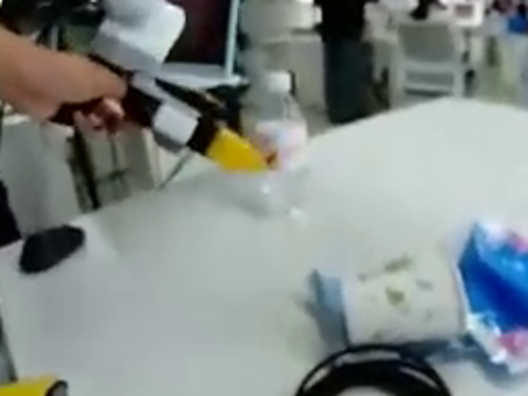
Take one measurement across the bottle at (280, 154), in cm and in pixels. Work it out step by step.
Real span ~ 17.7 cm
Edges: (274, 70), (285, 212)
Span in the image = sqrt((285 - 274)**2 + (212 - 70)**2) = 142 px
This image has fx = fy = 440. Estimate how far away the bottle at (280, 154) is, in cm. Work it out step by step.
Distance from the camera = focal length * real span / span in the image = 440 * 17.7 / 142 = 54.8 cm
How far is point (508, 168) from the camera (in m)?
0.66
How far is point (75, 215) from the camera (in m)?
1.71
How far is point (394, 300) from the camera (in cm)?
28.5
